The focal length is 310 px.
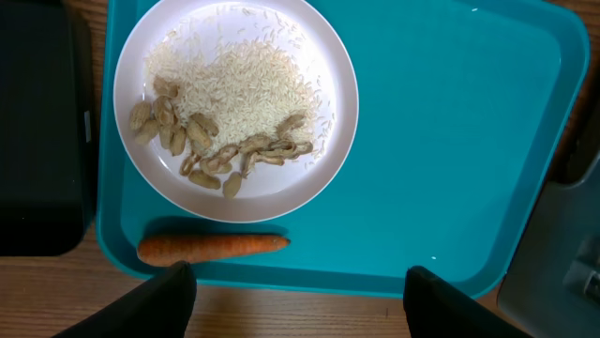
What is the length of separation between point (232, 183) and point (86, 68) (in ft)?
0.46

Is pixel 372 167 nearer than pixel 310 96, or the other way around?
pixel 310 96

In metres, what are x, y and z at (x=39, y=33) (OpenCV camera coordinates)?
(-0.187, -0.098, 0.215)

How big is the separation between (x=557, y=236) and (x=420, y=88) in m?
0.22

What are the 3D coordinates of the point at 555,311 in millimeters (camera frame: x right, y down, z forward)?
(261, 145, 309)

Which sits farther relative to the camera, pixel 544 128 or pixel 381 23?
pixel 544 128

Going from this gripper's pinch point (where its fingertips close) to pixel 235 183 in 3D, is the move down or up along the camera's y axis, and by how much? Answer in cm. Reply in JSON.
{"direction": "up", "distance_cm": 2.2}

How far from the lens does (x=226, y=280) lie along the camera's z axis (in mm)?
280

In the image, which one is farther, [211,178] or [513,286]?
[513,286]

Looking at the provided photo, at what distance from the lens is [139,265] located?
0.26m

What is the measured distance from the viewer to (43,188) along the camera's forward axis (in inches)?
9.54

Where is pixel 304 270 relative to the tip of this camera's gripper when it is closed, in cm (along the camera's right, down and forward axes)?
(0.4, 6.7, 21.1)

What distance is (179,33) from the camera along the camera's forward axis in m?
0.23

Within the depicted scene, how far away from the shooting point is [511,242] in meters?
0.33

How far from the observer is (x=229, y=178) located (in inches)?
10.36

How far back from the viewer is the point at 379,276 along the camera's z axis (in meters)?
0.32

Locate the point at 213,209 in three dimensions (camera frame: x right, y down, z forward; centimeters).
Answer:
(-7.5, 3.4, 26.0)

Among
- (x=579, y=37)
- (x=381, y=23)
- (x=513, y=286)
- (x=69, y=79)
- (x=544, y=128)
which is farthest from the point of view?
(x=513, y=286)

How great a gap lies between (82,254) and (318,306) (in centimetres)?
23.0

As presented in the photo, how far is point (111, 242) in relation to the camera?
0.25 metres

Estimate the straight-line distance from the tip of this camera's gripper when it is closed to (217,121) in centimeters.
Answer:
16.9

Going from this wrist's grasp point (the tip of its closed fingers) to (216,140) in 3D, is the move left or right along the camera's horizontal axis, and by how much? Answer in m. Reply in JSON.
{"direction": "left", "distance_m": 0.067}

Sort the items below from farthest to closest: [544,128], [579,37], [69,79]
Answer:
[544,128]
[579,37]
[69,79]

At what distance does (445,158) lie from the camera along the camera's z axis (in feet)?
0.99

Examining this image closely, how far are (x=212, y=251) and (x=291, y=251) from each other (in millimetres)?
76

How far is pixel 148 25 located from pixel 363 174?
0.694 feet

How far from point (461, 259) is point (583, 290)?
0.10 m
